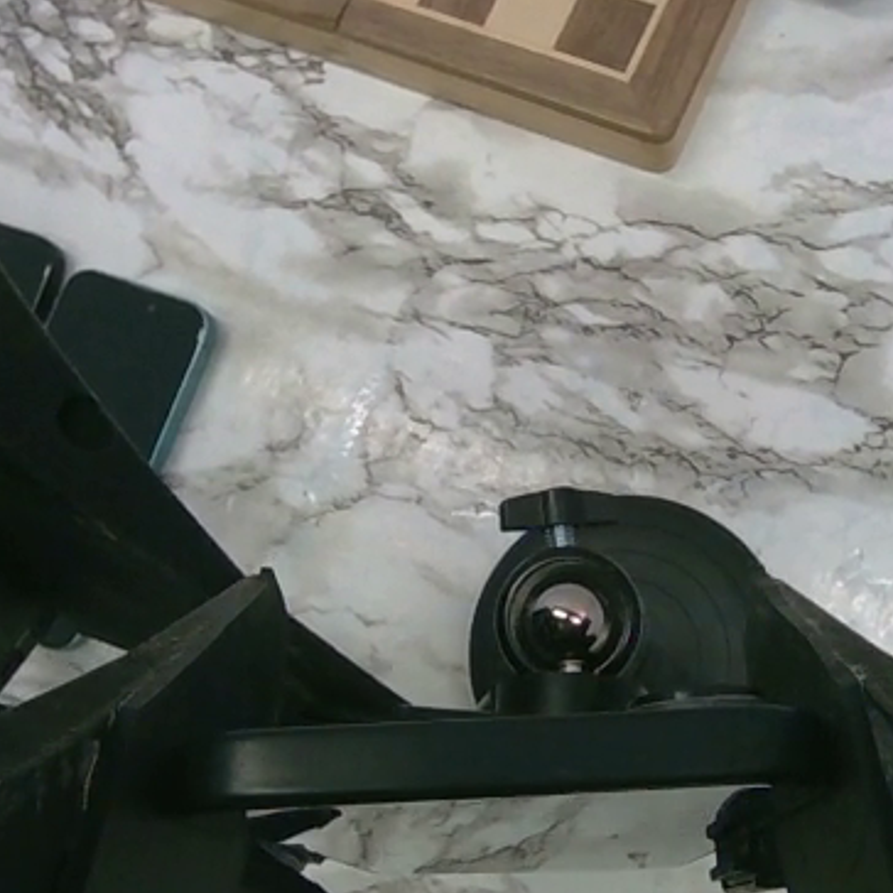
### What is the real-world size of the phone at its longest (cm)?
6.7

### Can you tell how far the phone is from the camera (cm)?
9.4

